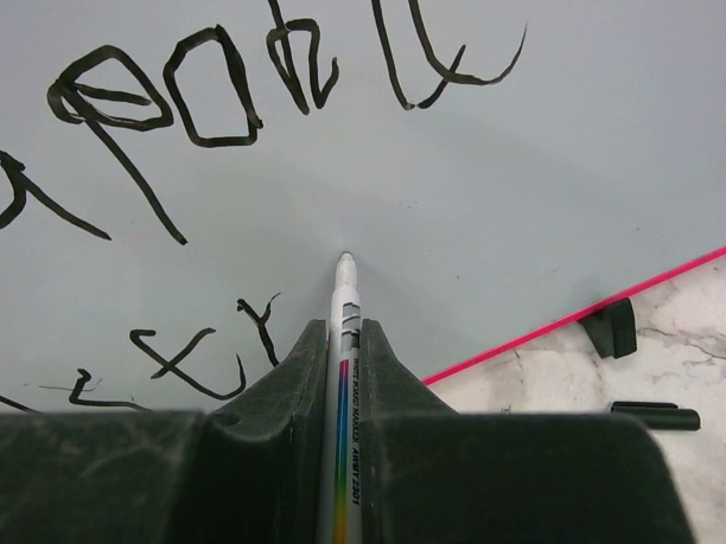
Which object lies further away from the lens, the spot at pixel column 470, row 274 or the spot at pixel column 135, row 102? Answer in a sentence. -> Ranking the spot at pixel column 470, row 274 and the spot at pixel column 135, row 102 by depth, the farther comes out as the spot at pixel column 470, row 274.
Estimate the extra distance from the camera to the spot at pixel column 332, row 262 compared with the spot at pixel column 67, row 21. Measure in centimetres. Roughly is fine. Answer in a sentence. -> Behind the spot at pixel column 67, row 21, at a greater camera distance, sits the spot at pixel column 332, row 262, by 6 centimetres.
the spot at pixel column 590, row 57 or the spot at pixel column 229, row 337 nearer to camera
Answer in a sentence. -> Of the spot at pixel column 590, row 57 and the spot at pixel column 229, row 337, the one in front from the camera's view is the spot at pixel column 590, row 57.
